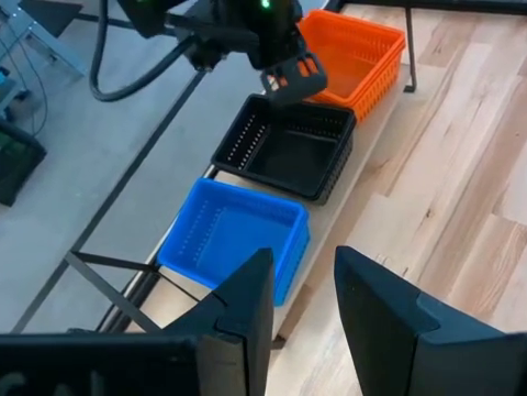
Prompt: Is the gripper more to the left than the blue basket located at (235, 232) is? Write 1 for yes and 0 for no.
Response: 0

Prompt: gripper pushed 69cm where it points... still short of the blue basket located at (235, 232)? Write 1 for yes and 0 for no.
Response: 0

